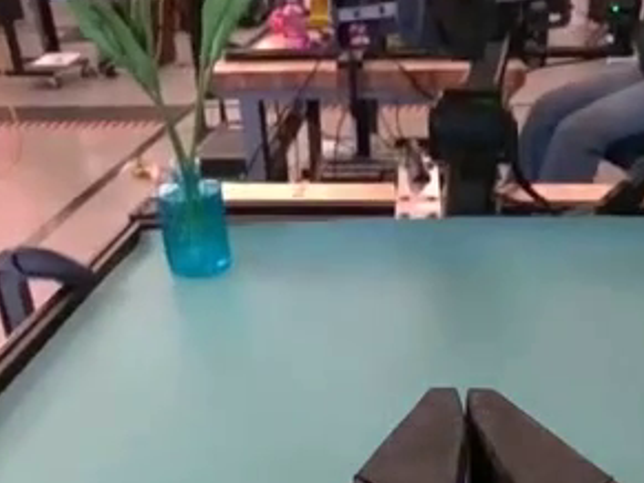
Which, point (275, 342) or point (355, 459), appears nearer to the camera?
point (355, 459)

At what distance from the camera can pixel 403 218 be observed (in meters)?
0.80

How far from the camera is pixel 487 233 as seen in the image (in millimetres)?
754

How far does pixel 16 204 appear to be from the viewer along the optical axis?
11.766 ft

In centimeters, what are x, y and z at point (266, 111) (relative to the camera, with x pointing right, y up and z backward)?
(-13.3, 32.5, -188.3)

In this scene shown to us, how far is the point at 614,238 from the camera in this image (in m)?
0.72

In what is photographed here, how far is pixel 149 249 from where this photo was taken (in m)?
0.78

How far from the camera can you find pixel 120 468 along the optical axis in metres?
0.47

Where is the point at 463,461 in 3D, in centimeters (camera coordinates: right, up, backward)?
(1.6, -2.5, -7.8)

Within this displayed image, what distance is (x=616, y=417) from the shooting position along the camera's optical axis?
466 millimetres

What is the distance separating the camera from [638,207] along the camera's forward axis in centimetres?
75.6

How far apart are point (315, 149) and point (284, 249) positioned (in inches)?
89.92

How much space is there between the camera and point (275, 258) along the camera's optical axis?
74.2 centimetres

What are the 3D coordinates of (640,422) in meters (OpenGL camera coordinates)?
(0.217, -0.122, -0.459)

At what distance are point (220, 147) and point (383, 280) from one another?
1.86 metres

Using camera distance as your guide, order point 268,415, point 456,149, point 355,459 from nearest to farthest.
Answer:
1. point 355,459
2. point 268,415
3. point 456,149

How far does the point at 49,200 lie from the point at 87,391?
10.789ft

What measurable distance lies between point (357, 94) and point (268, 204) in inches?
38.28

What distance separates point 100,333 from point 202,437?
0.18 metres

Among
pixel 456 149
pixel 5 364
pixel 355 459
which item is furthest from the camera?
pixel 456 149

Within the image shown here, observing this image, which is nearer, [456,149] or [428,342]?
[428,342]

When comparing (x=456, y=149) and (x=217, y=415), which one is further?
(x=456, y=149)

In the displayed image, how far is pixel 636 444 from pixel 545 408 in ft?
0.22
